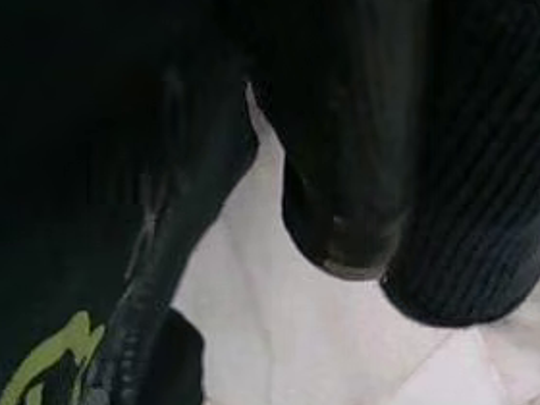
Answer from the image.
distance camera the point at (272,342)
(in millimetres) I'd estimate 763 mm.
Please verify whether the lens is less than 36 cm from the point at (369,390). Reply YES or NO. NO
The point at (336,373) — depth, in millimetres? Depth: 769 mm.
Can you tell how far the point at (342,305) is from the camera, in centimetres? That's 74.6 cm.
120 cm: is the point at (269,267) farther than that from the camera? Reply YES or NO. NO
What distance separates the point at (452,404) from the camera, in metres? Approximately 0.772 m.
